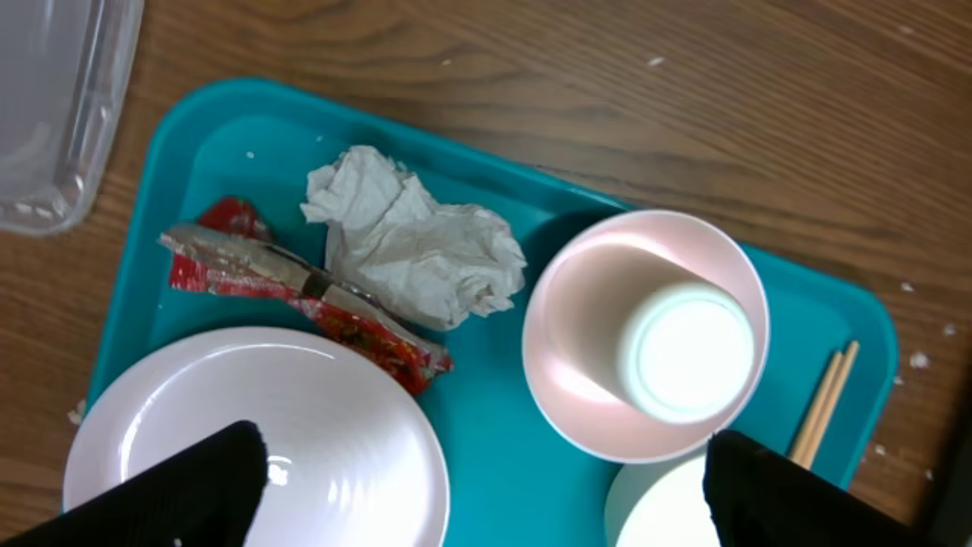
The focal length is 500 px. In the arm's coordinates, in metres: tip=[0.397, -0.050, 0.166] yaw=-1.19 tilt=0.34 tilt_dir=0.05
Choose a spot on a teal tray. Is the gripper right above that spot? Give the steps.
Teal tray: at (251, 131)
Spot straight below the gripper: (452, 315)
Offset right in the image ≈ -0.097 m
Offset up in the image ≈ 0.083 m
Image right, in the arm's axes = (cos(yaw), sin(yaw)) = (cos(-1.19), sin(-1.19)) = (0.372, -0.928)
Image up, in the arm's axes = (-sin(yaw), cos(yaw)) = (0.928, 0.372)
Move = offset right × image right + offset up × image up = -0.097 × (0.372, -0.928) + 0.083 × (0.928, 0.372) = (0.041, 0.121) m
New position = tip + move = (0.397, -0.050) + (0.041, 0.121) = (0.438, 0.071) m
Distance to move = √(0.041² + 0.121²) = 0.128 m
Lined up (within 0.02 m)? 0.128 ≥ 0.02, so no
